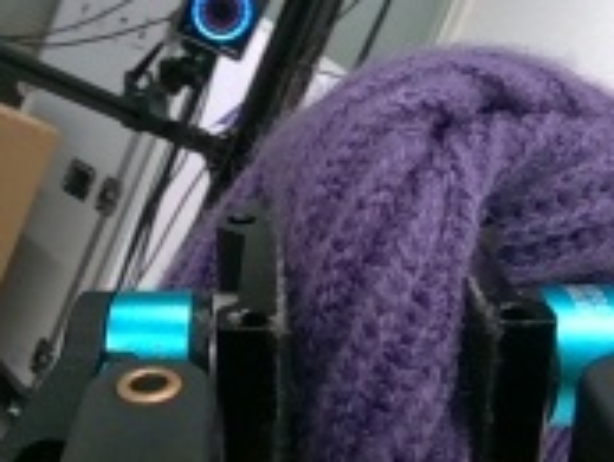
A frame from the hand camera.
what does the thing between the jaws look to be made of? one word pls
Yarn

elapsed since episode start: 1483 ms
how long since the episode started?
1483 ms

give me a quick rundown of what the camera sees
A purple knitted item fills the middle of the view, between the black jaws of a gripper with bright blue metal parts. Behind it are black bars, some cables and a round device with a glowing blue ring. A light-coloured door or panel and a tan box-like edge are on the left.

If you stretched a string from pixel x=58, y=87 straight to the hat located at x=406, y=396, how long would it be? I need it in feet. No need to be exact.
4

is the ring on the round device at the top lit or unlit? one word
Lit

